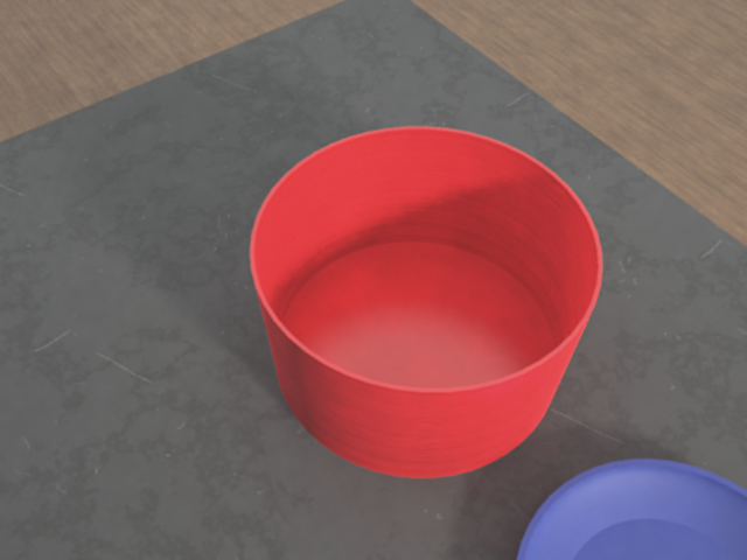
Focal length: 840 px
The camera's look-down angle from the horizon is 51 degrees.
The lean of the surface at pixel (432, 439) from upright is 3 degrees.
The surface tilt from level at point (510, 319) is 0 degrees.
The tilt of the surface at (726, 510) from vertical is 57 degrees.
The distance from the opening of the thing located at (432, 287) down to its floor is 4.1 inches.
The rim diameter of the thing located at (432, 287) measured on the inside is 7.7 inches.
